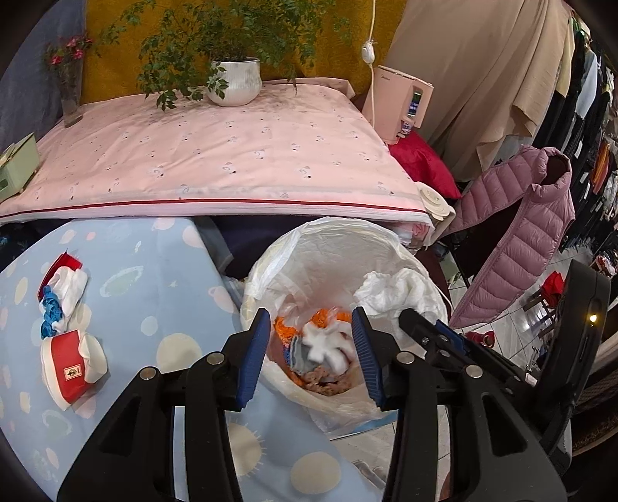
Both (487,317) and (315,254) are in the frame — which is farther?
(487,317)

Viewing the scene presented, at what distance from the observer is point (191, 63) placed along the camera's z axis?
39.4cm

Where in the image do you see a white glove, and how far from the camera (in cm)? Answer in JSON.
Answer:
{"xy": [326, 346], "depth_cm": 36.2}

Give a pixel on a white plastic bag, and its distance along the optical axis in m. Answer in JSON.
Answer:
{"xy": [332, 247], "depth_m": 0.355}

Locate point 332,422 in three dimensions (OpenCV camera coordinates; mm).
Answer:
(25, 190, 211)

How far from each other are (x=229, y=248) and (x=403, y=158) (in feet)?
1.895

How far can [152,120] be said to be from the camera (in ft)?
1.491

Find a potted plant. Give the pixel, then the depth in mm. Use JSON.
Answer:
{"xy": [232, 81], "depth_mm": 475}

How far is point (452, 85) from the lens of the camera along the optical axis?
2.147 ft

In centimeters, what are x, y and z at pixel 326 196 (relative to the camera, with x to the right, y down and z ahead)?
(2.5, -8.0, 34.4)

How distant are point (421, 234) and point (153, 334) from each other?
47.1 centimetres

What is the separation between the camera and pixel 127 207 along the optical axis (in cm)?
28.3

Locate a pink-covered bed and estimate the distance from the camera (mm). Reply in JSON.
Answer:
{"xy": [216, 162], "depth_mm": 358}

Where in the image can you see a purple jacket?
[518,235]

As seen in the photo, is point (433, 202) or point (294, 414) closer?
point (294, 414)

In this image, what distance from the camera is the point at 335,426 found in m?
0.214

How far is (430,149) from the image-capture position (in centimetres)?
72.3

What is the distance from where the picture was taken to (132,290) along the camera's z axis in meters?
0.231

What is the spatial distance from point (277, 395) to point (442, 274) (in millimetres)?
714

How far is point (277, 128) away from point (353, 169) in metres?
0.211

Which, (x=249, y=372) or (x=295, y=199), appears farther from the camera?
(x=295, y=199)

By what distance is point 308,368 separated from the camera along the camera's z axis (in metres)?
0.359

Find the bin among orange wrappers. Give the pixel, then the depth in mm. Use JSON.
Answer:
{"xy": [321, 319], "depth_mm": 416}
